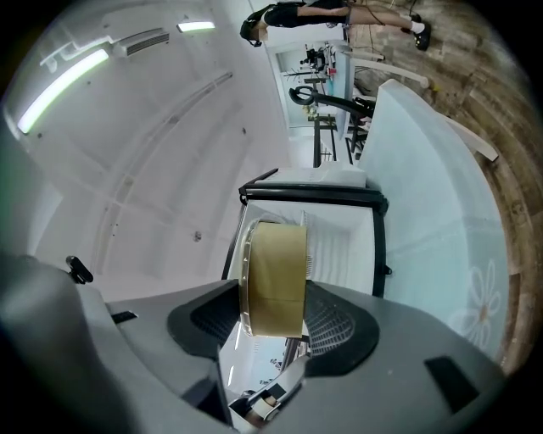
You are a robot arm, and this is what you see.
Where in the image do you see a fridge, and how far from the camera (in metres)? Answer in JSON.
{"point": [339, 230], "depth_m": 0.51}

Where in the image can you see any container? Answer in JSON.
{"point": [273, 275]}

